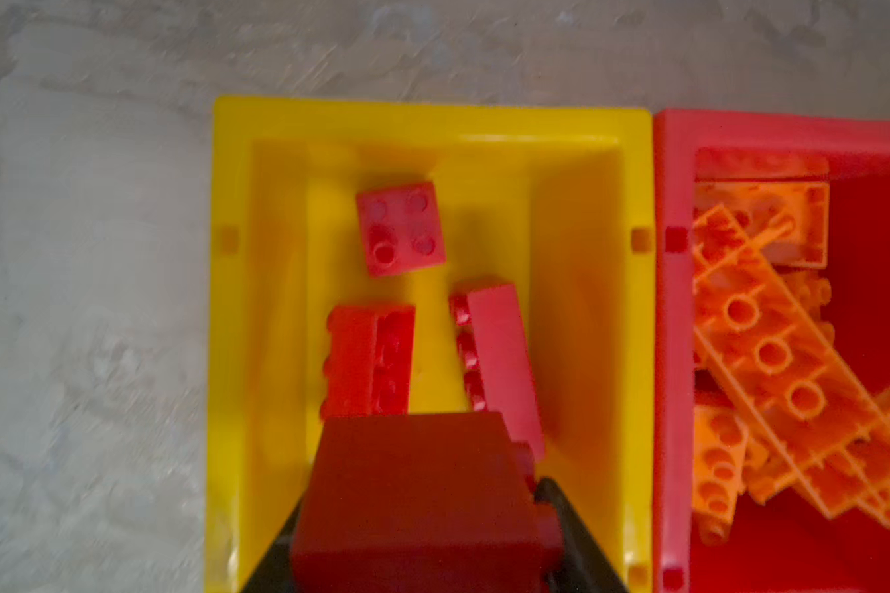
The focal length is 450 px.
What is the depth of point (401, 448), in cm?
8.7
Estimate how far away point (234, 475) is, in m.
0.114
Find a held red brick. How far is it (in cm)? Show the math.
Pixel: (423, 521)
Edges: (295, 532), (561, 532)
Apparent span = 561 - 295 = 266 px
True span ≈ 4.3 cm
Distance from the camera = focal length * true span / apparent span = 450 * 4.3 / 266 = 7.3 cm
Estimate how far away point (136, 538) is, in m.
0.187
